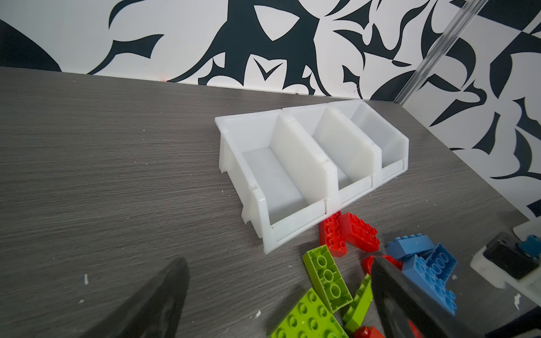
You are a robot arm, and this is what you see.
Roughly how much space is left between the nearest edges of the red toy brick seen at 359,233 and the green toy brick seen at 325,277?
about 3.9 cm
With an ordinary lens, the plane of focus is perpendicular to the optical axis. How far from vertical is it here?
about 46 degrees
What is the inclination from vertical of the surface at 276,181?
about 88 degrees
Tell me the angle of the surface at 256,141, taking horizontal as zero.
about 88 degrees
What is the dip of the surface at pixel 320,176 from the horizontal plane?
about 87 degrees
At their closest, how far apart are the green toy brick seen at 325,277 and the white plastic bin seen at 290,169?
about 2.3 cm
